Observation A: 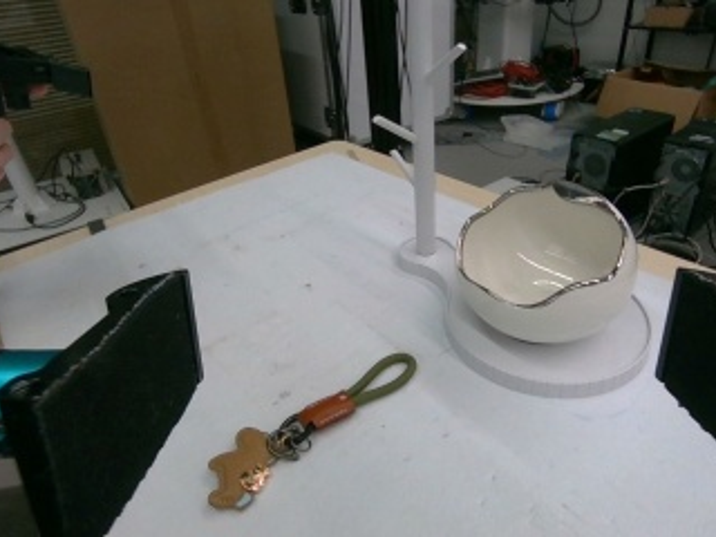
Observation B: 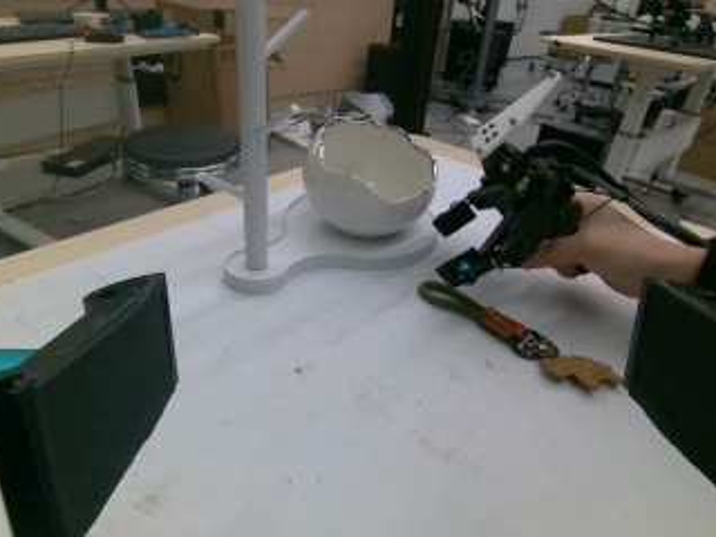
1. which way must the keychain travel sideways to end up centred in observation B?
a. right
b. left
b
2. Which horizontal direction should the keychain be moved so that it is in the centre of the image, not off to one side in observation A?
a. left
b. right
b
